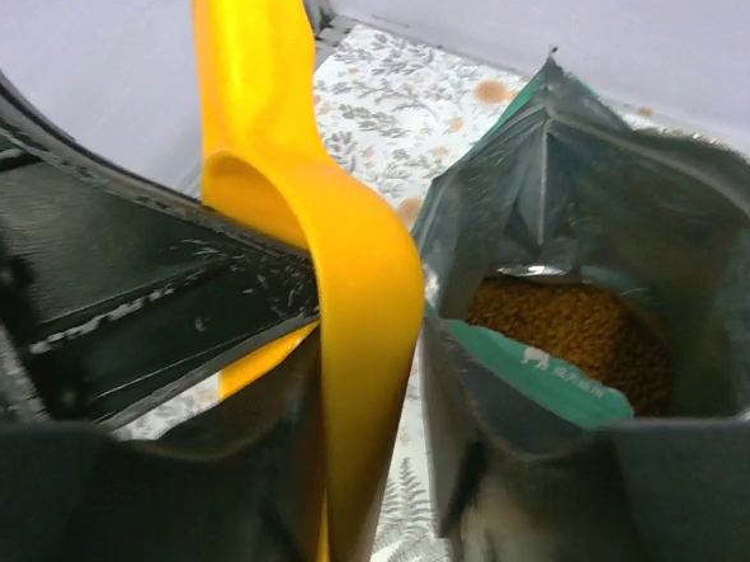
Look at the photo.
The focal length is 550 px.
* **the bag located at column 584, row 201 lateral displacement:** 10.6 cm right
